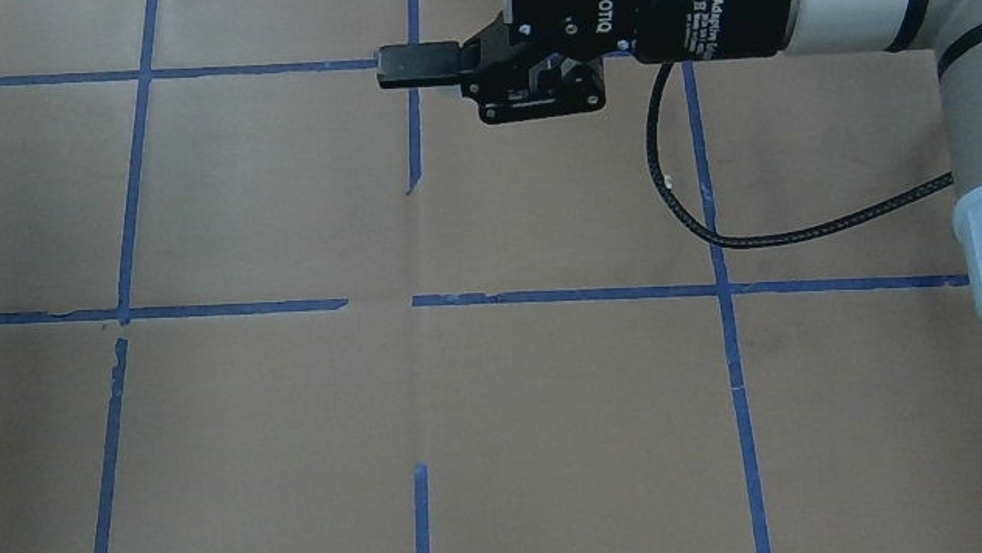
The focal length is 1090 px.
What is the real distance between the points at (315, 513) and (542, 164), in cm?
35.6
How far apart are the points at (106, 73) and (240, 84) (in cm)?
12.5
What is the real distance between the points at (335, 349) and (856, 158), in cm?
46.6
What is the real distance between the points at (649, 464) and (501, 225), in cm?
23.2
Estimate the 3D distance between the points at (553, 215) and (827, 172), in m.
0.23
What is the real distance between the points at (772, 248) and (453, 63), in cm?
48.2
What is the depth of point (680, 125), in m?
0.94
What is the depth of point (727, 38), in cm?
43.4
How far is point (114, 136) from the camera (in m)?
0.96
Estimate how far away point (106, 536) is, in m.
0.82
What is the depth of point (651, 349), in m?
0.86
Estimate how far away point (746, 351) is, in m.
0.85
